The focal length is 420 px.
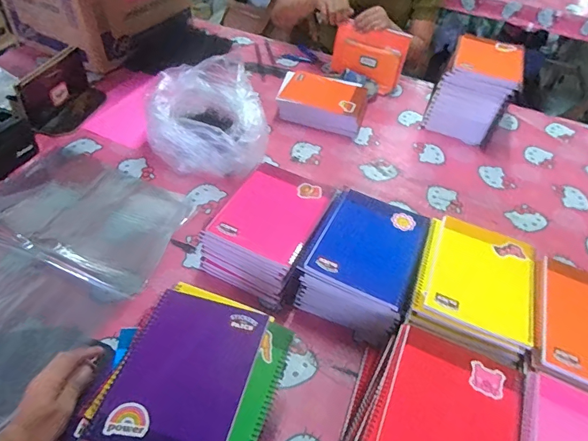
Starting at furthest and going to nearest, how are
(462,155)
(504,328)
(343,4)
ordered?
1. (343,4)
2. (462,155)
3. (504,328)

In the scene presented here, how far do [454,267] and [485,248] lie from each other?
0.250ft

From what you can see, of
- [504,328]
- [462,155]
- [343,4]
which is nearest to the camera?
[504,328]

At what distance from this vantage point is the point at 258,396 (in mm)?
498

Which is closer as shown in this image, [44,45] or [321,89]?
[321,89]

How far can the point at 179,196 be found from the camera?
0.878 m

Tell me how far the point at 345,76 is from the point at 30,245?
34.45 inches

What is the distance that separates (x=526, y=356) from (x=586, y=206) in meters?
0.556

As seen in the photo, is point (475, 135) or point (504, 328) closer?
point (504, 328)

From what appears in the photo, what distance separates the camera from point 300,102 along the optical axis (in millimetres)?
1074

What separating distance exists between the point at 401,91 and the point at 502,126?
0.288 meters

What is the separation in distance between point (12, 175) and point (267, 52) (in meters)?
0.811

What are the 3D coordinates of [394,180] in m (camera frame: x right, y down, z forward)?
(0.228, -0.092, 0.979)

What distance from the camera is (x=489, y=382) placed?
1.776ft

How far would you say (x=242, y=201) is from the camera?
28.38 inches

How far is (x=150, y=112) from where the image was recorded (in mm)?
881

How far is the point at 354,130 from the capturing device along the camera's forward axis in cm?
106.9

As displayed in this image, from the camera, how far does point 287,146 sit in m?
1.032

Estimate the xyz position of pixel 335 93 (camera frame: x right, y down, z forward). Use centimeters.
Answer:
(10.8, -33.1, 111.5)

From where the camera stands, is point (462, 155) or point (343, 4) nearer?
point (462, 155)

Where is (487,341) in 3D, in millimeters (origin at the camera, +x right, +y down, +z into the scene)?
(263, 165, 589)

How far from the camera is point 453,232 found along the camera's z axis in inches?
28.35

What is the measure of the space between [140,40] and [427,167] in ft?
2.887
